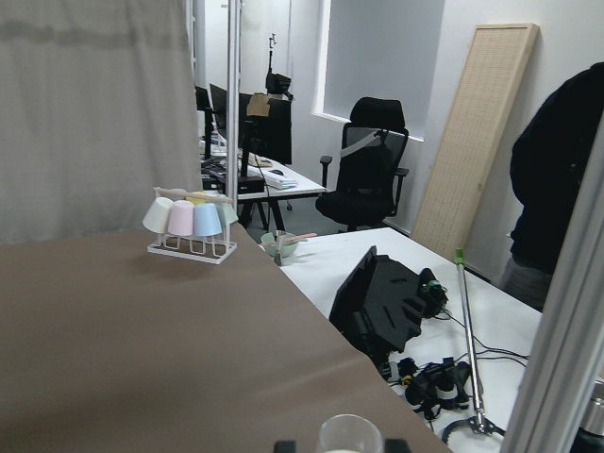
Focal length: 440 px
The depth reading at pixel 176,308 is 1005 millimeters.
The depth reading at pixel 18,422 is 674 millimeters.
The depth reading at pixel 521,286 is 1423 millimeters.
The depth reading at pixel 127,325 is 930 millimeters.
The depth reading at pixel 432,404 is 867 millimeters.
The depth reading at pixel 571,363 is 454 millimeters.
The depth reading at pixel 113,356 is 833 millimeters.
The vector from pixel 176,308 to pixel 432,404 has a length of 589 millimeters.
